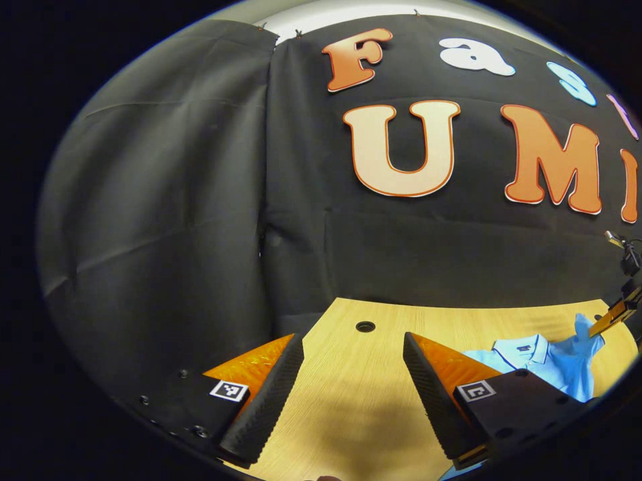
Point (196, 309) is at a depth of 475 mm.
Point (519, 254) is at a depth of 412 mm.
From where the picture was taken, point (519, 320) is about 399 mm away.
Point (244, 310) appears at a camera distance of 581 mm.
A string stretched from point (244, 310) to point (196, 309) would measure 153 mm.
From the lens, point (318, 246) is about 720 mm away.
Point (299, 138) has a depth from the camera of 657 mm.
